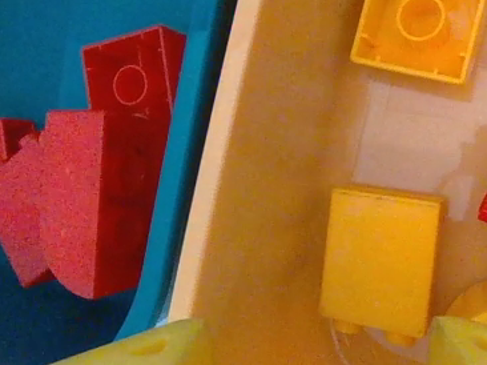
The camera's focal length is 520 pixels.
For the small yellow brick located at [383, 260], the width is 3.1 cm.
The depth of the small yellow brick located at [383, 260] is 14.7 cm.
